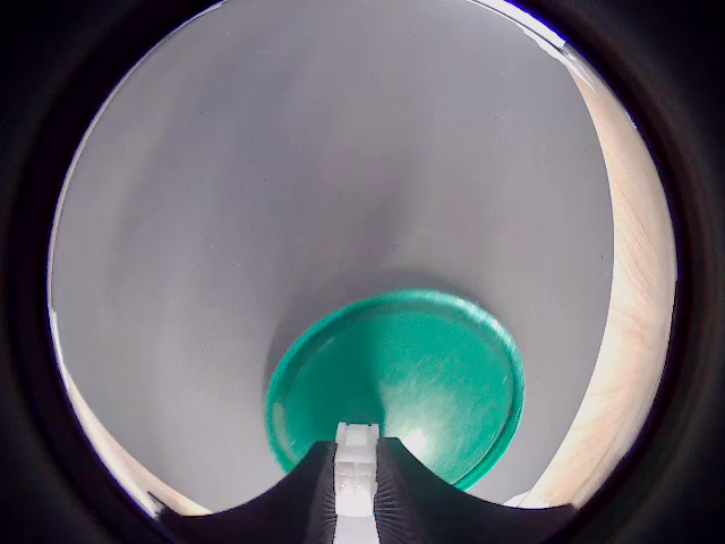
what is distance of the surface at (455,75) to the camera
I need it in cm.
9.8 cm
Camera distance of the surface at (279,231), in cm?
9.2 cm
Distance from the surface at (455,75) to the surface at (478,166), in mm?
47 mm
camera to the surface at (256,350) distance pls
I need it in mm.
90 mm
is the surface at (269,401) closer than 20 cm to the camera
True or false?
True
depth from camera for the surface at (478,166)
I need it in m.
0.098 m
